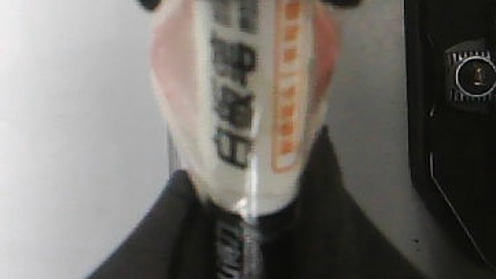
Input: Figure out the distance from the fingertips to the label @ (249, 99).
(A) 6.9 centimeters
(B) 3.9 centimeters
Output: B
